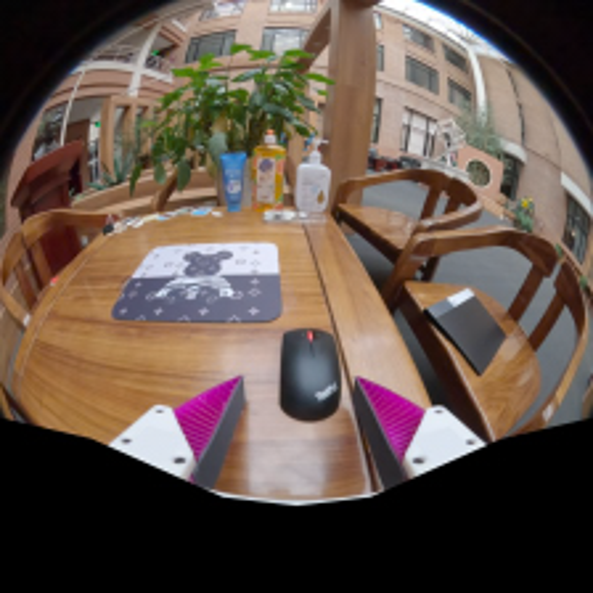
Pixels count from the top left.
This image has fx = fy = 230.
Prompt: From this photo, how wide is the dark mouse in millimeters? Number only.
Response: 52

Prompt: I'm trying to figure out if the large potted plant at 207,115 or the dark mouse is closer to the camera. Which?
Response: dark mouse

